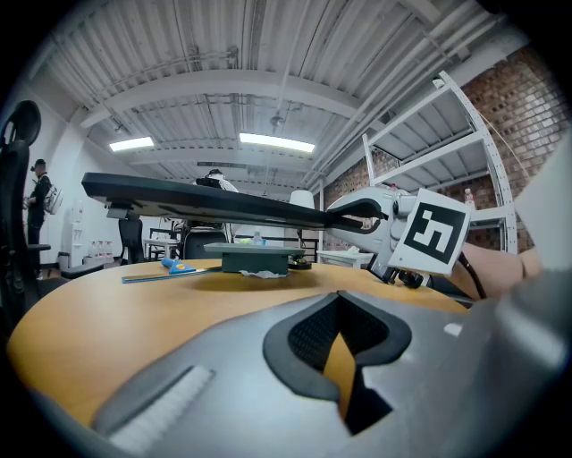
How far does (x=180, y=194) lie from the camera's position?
5.06 inches

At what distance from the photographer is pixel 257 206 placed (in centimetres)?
17.2

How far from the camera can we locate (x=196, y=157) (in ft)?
8.55

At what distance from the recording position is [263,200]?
6.77 inches
